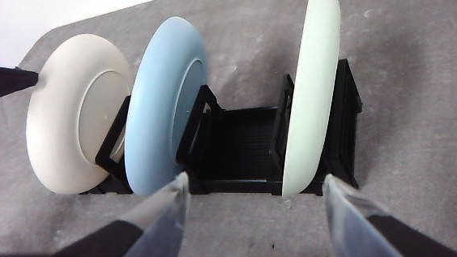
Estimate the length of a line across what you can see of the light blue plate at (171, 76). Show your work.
Physical span: about 18.3 cm
Opposite edges: (138, 194), (187, 22)
Apparent span = sqrt((187 - 138)^2 + (194 - 22)^2) = 179 px
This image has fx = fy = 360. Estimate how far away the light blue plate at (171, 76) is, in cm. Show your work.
Depth = focal length * physical span / apparent span = 360 * 18.3 / 179 = 36.8 cm
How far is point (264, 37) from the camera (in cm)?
59.0
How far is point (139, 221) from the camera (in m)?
0.093
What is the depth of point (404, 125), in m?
0.395
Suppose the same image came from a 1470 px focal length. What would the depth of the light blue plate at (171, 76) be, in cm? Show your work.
Depth = focal length * physical span / apparent span = 1470 * 18.3 / 179 = 150.3 cm
